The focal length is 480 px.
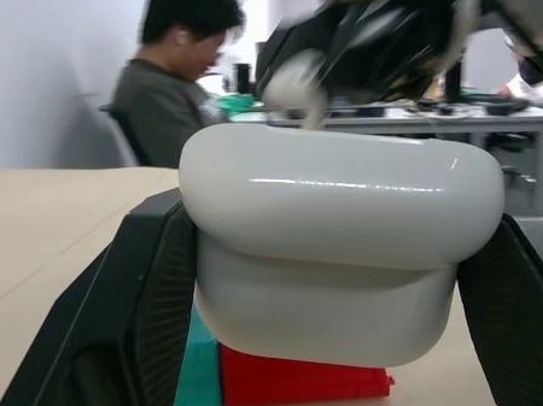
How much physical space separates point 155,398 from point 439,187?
0.170 ft

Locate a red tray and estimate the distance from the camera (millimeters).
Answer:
(303, 381), 222 millimeters

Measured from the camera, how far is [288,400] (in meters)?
0.227

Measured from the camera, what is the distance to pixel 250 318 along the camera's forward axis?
8.8cm

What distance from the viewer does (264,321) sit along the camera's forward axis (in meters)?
0.087

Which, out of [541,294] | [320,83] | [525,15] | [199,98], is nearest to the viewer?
[541,294]

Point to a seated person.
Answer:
(176, 62)

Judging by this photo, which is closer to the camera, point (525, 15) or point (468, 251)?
point (468, 251)

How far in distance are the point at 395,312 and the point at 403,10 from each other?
146mm

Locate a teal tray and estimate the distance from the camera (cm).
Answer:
[199, 369], 21.6 cm

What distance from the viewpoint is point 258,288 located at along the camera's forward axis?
85mm

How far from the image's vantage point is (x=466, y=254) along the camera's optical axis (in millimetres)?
78

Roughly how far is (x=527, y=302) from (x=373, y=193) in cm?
2.8

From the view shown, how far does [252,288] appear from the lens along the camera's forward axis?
85 mm

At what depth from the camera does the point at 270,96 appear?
0.647 feet

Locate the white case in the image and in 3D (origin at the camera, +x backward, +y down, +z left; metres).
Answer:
(339, 231), at (-0.074, 0.004, -0.010)

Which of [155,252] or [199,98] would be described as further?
[199,98]

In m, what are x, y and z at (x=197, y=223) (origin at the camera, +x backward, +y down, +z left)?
(-0.082, 0.003, 0.013)

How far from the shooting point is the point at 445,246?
0.245ft

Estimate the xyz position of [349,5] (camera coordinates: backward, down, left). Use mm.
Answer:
(-193, -83, -32)

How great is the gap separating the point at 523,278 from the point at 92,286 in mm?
62
